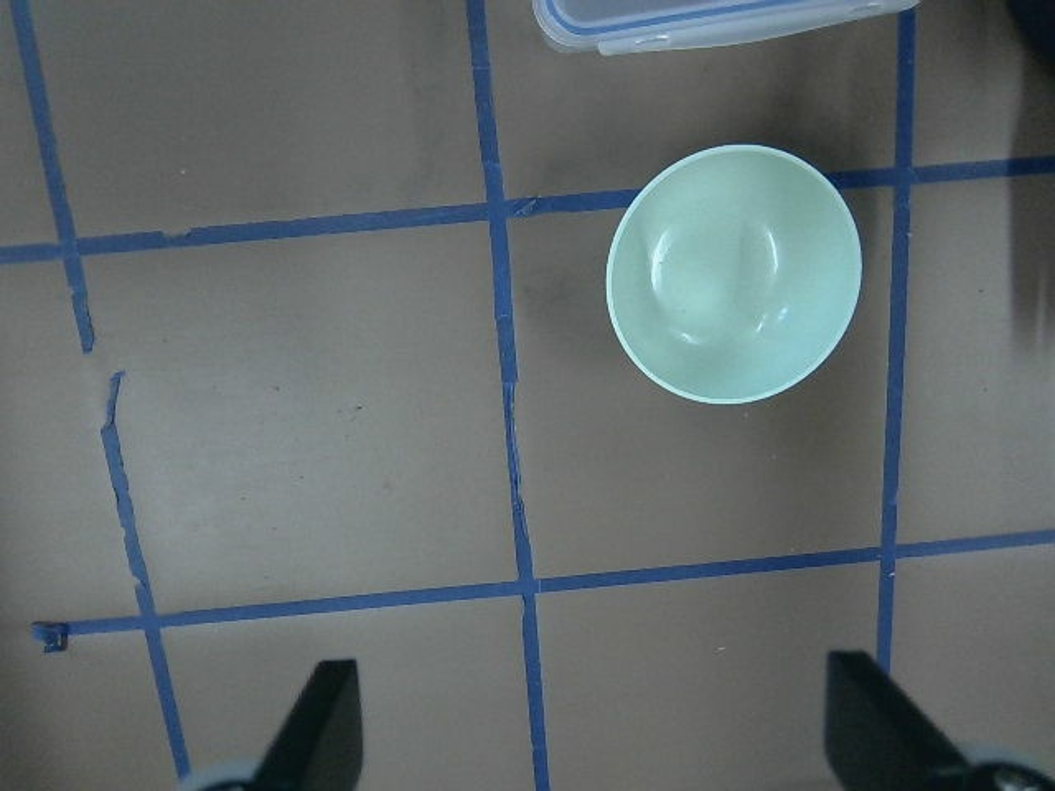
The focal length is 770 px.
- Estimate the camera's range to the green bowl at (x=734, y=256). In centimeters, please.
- It's 45.1 cm away.
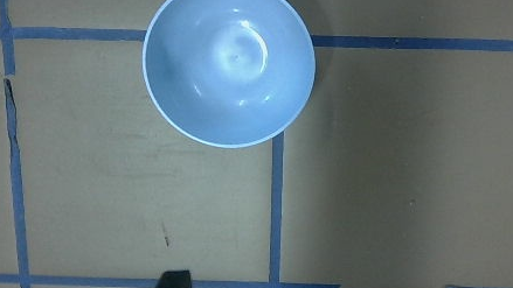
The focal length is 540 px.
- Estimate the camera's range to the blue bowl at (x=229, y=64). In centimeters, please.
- It's 47.9 cm away.
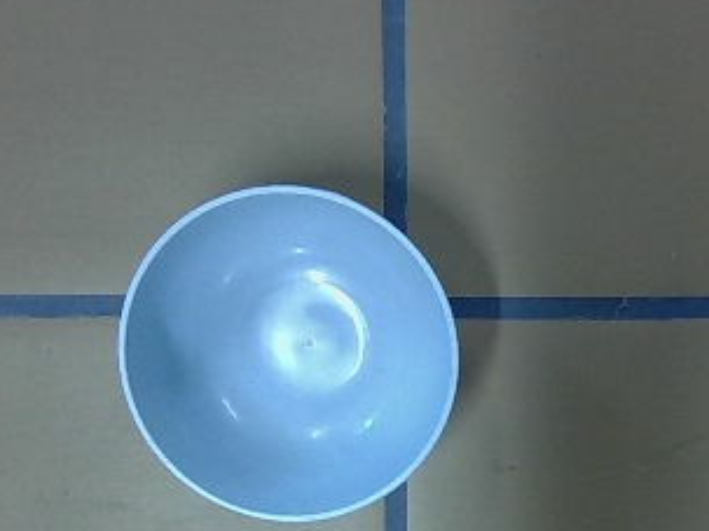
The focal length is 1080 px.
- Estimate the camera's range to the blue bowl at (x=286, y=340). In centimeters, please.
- It's 48.5 cm away.
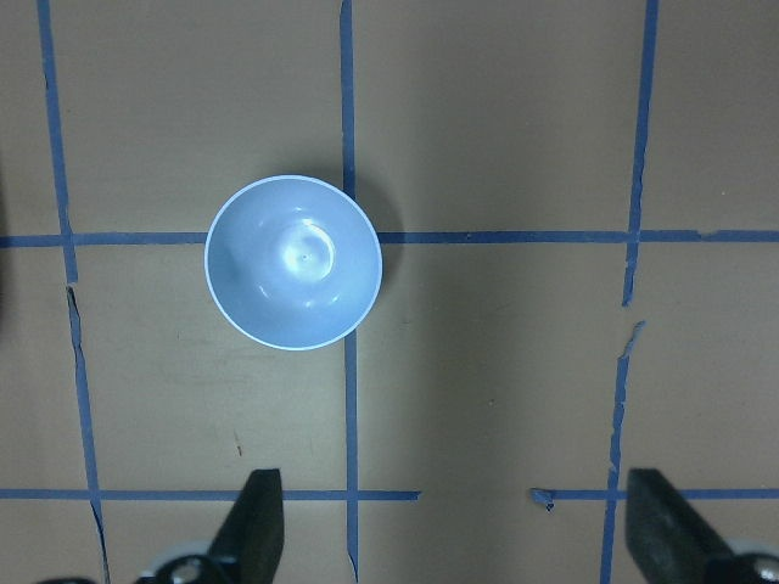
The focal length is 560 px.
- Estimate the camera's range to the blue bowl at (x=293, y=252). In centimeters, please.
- It's 48.2 cm away.
